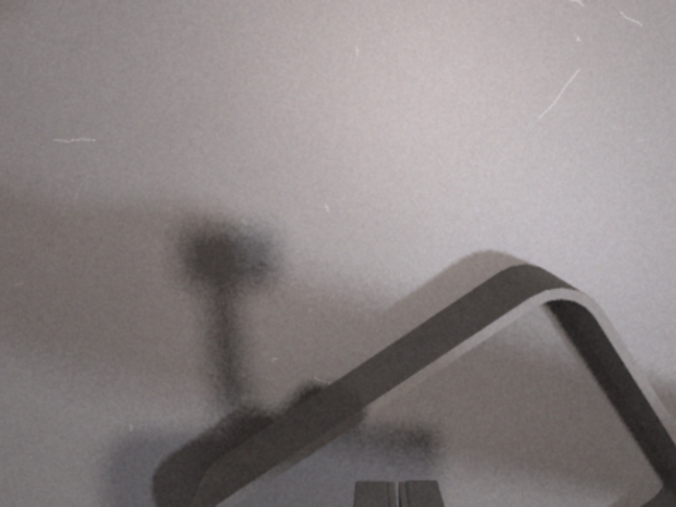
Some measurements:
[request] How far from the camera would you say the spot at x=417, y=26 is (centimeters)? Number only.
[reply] 31.1
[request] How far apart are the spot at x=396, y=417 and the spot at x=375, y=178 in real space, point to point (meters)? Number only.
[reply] 0.142
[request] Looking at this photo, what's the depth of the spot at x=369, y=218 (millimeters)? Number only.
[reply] 330
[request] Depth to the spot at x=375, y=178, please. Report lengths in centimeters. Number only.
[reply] 32.6
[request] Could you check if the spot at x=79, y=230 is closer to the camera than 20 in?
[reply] yes
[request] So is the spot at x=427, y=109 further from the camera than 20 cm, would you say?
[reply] yes
